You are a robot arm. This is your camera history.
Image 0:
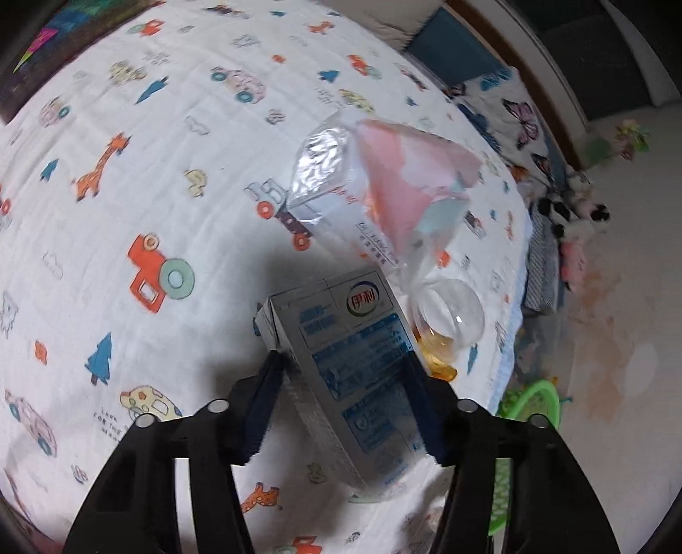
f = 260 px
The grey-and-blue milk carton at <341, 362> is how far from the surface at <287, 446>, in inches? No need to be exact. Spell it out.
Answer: three inches
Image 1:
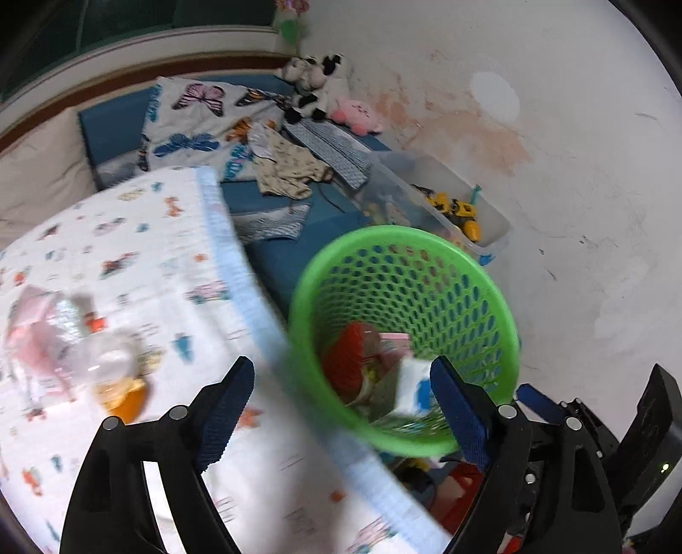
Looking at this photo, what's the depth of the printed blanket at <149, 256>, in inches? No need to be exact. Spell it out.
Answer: ten inches
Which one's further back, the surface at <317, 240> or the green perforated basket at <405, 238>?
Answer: the surface at <317, 240>
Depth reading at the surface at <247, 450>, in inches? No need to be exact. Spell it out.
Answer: seven inches
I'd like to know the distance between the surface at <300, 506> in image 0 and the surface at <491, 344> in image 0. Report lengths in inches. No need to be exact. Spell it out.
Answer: ten inches
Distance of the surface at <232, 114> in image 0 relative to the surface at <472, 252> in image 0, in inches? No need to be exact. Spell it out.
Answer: ten inches
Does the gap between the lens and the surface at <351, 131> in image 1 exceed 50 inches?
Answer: no
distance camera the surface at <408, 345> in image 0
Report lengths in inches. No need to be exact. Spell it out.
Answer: five inches
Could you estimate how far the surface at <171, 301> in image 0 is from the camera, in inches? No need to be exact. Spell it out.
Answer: five inches
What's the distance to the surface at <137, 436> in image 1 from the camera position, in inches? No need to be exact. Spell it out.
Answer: two inches
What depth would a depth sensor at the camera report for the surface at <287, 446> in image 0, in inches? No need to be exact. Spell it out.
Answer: six inches
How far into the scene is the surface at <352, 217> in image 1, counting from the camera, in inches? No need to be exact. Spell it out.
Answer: thirty-five inches
